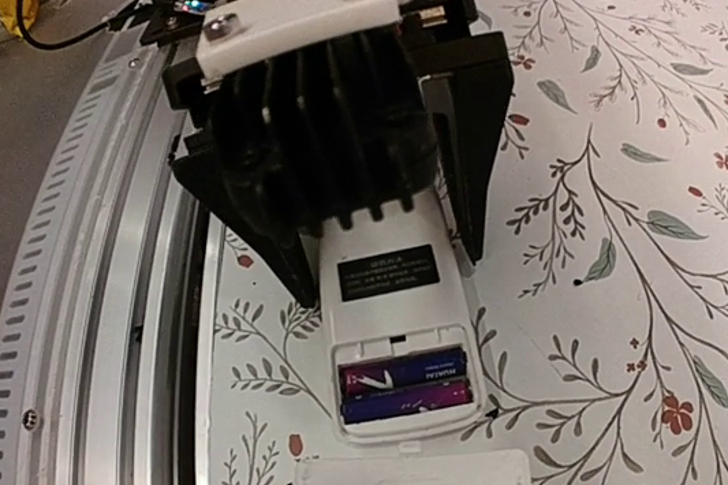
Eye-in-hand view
the black label longest dimension:
3.7 centimetres
the black label range from camera:
17.5 centimetres
